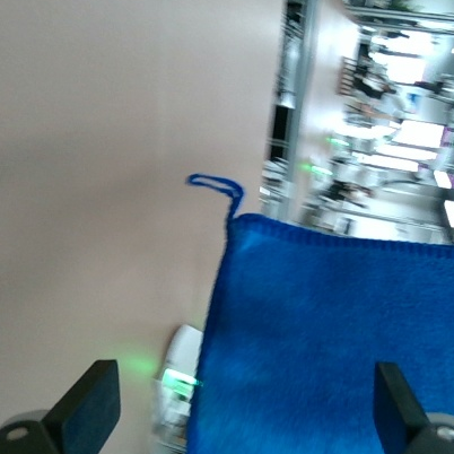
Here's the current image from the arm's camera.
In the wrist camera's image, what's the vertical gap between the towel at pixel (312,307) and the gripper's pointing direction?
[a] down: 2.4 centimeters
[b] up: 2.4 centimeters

[b] up: 2.4 centimeters

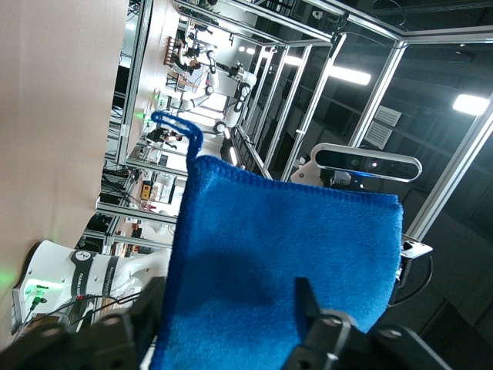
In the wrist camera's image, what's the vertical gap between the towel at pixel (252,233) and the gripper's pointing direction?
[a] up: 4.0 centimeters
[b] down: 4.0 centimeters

[a] up: 4.0 centimeters

